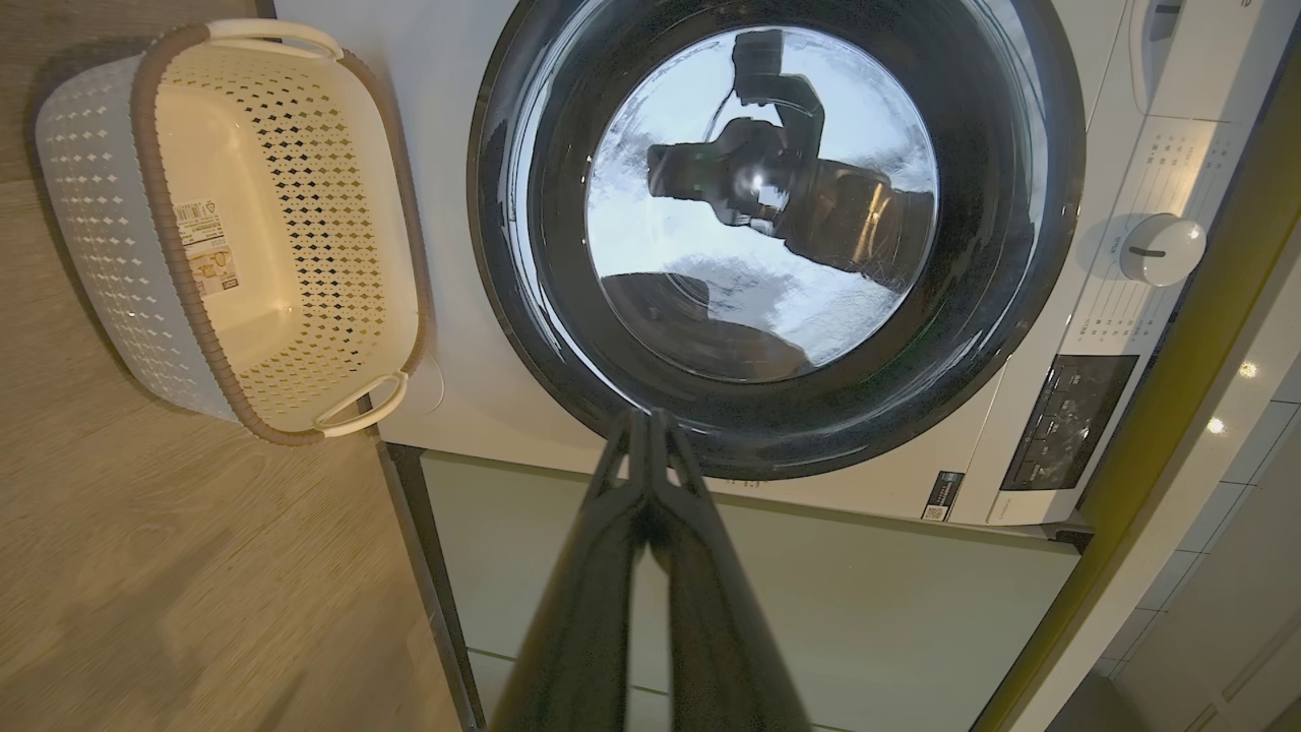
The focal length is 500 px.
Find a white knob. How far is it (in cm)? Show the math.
Location: (1163, 250)
Endpoints: (1152, 283), (1174, 216)
Size in the image = sqrt((1174 - 1152)^2 + (283 - 216)^2) = 71 px
Actual size: about 5.2 cm
Distance from the camera = focal length * actual size / size in the image = 500 * 5.2 / 71 = 36.6 cm
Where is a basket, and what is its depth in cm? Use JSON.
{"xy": [224, 150], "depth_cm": 43.6}
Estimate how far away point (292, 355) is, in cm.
48.8
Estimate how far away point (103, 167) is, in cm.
28.1
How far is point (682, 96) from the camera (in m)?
0.415
